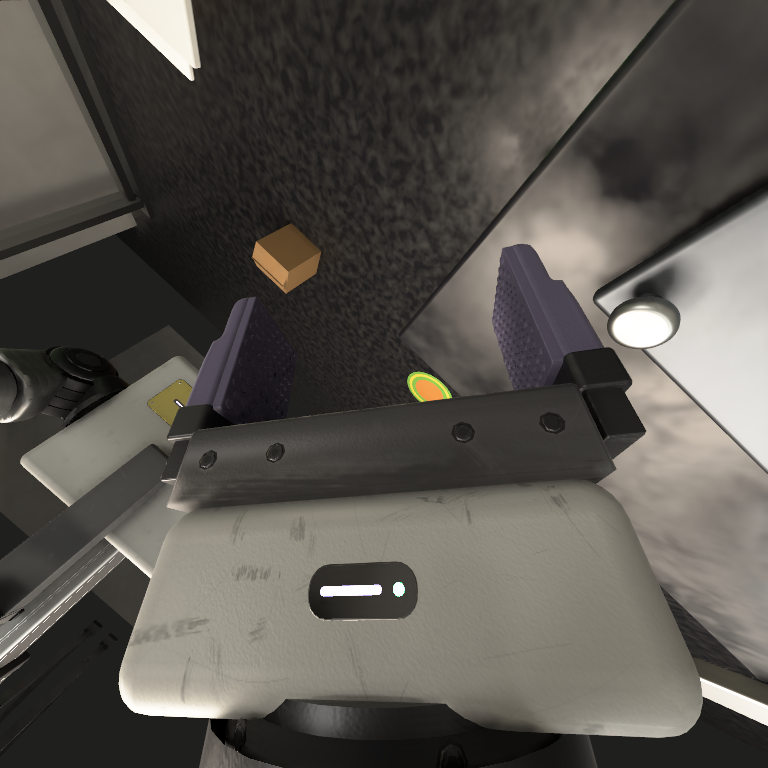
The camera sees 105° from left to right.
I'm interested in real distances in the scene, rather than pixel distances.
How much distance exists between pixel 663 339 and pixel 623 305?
2.3 centimetres

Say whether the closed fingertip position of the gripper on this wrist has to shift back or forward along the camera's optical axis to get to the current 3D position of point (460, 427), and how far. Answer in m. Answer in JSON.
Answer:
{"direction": "back", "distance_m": 0.064}

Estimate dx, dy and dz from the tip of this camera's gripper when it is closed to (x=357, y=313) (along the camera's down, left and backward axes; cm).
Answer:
(-43.0, 17.3, -181.3)

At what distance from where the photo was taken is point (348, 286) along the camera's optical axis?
181.3 cm

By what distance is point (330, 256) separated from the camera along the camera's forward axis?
1.730 m

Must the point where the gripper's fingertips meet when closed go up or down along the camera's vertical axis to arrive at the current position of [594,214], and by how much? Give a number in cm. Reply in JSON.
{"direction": "up", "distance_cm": 5.2}

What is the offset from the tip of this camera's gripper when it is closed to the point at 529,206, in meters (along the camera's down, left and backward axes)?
(-0.064, -0.080, -0.033)

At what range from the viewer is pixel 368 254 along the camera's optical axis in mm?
1542

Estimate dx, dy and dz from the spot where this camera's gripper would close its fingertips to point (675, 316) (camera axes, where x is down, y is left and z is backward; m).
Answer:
(0.003, -0.127, 0.000)

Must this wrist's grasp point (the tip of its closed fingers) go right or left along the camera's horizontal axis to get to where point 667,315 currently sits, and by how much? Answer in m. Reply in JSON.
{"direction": "right", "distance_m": 0.124}

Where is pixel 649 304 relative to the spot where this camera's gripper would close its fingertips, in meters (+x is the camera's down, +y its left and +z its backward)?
(-0.003, -0.118, -0.003)

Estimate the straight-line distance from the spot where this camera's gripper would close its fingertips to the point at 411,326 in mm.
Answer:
157

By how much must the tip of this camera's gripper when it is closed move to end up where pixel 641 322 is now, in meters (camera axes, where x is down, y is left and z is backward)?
(0.004, -0.118, -0.008)

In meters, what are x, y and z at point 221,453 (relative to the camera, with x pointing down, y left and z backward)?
(0.017, 0.040, -0.072)

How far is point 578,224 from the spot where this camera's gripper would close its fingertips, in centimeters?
11.6

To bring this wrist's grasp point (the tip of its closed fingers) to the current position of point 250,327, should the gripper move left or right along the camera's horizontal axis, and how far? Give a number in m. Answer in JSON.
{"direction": "left", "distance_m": 0.049}

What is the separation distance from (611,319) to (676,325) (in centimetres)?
2.3

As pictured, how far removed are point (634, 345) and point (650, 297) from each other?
0.075 feet

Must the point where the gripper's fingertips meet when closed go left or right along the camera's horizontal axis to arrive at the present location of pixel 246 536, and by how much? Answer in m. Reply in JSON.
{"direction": "left", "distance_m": 0.027}

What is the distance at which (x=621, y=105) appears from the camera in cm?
11.9
